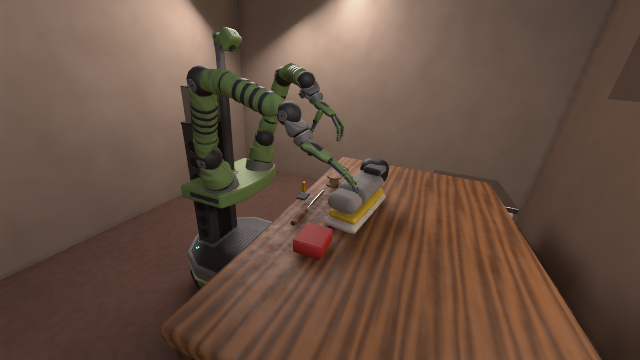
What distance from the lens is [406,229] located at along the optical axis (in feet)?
3.52

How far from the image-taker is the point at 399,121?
2.72m

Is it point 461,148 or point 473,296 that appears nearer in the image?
point 473,296

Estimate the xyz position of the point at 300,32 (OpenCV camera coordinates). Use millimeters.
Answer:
(-220, -1667, 2777)

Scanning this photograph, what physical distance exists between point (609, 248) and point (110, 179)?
3.54 meters

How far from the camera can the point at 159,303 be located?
1489 mm

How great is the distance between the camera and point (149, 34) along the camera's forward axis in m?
2.10

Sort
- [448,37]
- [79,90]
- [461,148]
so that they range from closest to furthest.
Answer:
[79,90] < [448,37] < [461,148]

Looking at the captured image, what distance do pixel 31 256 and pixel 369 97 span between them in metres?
3.10

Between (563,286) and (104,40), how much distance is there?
379.4 centimetres

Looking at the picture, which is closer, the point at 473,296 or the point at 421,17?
the point at 473,296

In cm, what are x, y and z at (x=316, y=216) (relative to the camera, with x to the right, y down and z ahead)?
(-1.6, 16.7, 112.2)

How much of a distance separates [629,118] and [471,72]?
1.14 meters

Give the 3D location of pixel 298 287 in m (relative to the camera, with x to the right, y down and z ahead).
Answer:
(-0.065, 0.326, 0.746)

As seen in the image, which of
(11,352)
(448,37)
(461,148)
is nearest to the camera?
(11,352)

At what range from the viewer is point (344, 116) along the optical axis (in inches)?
115.26

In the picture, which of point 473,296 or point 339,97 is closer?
point 473,296

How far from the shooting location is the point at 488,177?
8.502 ft

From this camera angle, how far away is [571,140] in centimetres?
202.7

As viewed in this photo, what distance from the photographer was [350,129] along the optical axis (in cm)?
295.6

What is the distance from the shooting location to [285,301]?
0.70 metres

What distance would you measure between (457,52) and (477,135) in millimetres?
828

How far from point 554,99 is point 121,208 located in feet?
12.98
